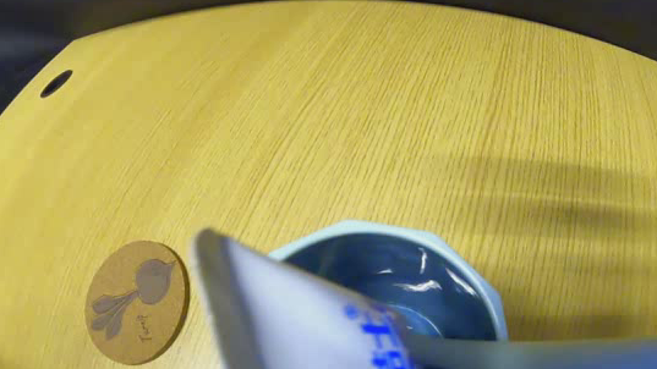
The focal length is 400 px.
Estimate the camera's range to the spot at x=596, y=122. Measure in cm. 22 cm
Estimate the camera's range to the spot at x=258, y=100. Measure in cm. 29 cm
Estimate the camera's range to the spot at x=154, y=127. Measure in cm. 30 cm
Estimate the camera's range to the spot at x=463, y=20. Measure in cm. 31 cm
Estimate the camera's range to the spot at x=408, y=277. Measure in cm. 12 cm
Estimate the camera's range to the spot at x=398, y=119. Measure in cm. 25 cm
